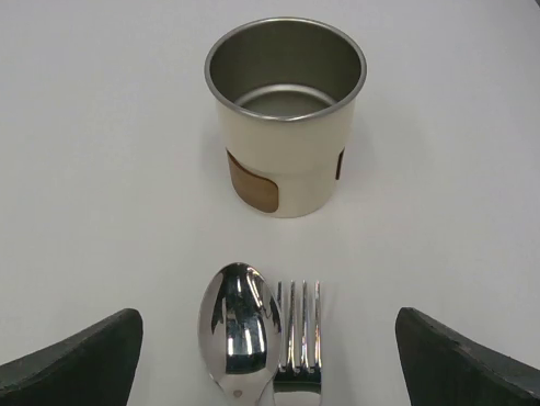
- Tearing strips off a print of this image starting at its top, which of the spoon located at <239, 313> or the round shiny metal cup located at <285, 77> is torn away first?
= the round shiny metal cup
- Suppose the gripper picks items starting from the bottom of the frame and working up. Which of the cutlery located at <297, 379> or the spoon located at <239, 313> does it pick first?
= the cutlery
